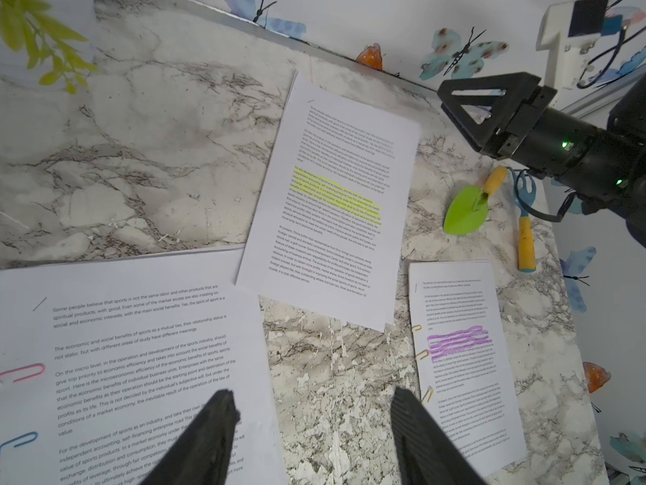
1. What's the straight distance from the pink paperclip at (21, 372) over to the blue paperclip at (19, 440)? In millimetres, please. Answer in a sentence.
From the pink paperclip at (21, 372) to the blue paperclip at (19, 440) it is 48 millimeters.
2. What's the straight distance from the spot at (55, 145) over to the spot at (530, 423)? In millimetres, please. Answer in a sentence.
From the spot at (55, 145) to the spot at (530, 423) it is 753 millimeters.
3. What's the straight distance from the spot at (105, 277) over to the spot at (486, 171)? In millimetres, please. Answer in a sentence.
From the spot at (105, 277) to the spot at (486, 171) it is 647 millimeters.
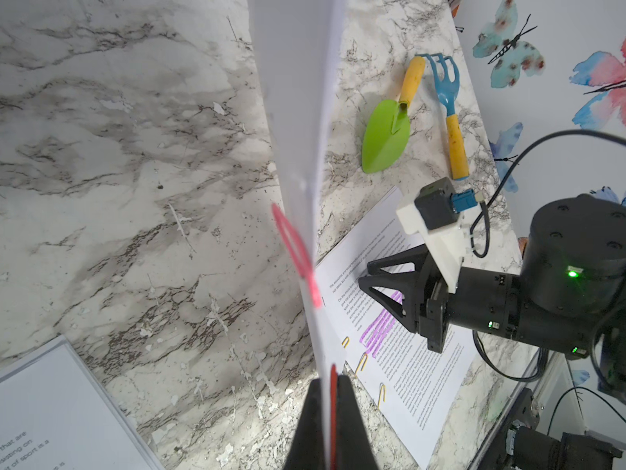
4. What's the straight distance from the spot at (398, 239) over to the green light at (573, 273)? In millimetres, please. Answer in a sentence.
From the spot at (398, 239) to the green light at (573, 273) it is 219 millimeters.
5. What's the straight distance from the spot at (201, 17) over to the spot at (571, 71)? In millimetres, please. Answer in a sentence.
From the spot at (201, 17) to the spot at (571, 71) it is 616 millimeters.
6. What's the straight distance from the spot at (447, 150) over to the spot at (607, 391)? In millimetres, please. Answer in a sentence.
From the spot at (447, 150) to the spot at (607, 391) it is 375 millimeters.
